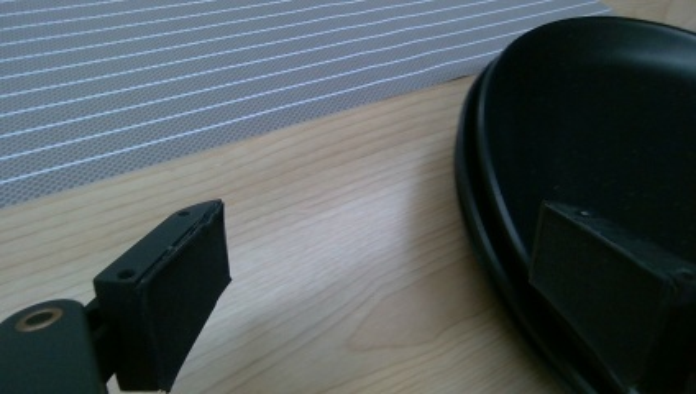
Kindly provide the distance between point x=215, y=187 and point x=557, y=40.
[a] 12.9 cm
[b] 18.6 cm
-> [b]
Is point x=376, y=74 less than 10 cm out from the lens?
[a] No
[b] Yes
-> [a]
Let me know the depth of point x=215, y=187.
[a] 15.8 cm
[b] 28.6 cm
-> [a]
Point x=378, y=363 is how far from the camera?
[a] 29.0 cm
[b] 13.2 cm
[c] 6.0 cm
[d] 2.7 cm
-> [b]
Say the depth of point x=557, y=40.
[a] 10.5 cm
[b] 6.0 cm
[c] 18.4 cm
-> [c]
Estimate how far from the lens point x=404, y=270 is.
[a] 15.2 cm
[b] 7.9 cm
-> [a]
